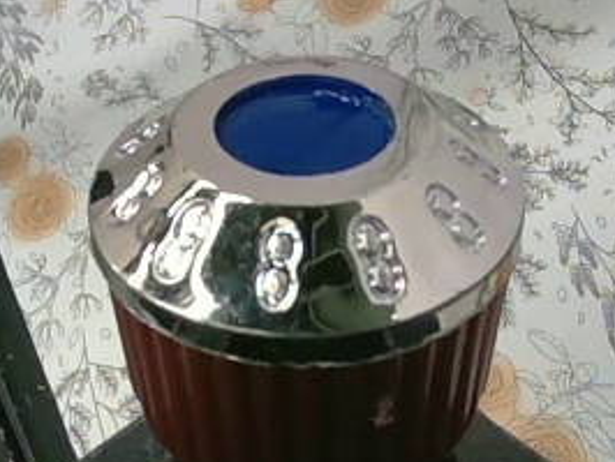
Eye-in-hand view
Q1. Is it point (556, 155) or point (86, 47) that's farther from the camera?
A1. point (86, 47)

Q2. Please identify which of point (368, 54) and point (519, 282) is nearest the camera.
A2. point (519, 282)

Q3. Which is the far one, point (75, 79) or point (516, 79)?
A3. point (75, 79)

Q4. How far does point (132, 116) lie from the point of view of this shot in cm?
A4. ~49 centimeters

